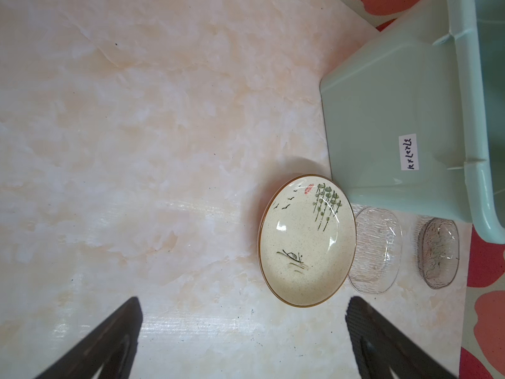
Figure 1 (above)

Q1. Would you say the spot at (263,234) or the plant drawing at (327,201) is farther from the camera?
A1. The plant drawing at (327,201).

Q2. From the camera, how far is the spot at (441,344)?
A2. About 51.0 cm.

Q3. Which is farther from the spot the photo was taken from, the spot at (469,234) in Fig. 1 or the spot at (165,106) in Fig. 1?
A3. The spot at (469,234) in Fig. 1.

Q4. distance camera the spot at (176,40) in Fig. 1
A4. About 26.2 cm.

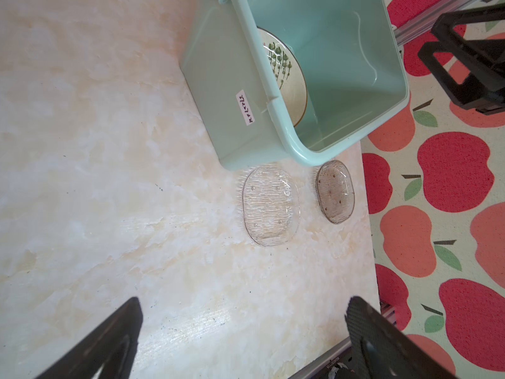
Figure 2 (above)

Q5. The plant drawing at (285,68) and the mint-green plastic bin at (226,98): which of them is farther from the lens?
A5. The plant drawing.

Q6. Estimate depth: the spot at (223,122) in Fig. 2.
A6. About 31.4 cm.

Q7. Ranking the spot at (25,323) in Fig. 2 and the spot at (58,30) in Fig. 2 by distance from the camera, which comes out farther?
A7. The spot at (58,30) in Fig. 2.

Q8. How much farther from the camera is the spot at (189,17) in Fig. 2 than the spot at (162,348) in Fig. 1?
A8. 11.6 cm.

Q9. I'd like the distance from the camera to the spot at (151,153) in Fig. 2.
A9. About 31.3 cm.

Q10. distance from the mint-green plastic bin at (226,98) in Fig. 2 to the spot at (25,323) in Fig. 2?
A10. About 33.3 cm.

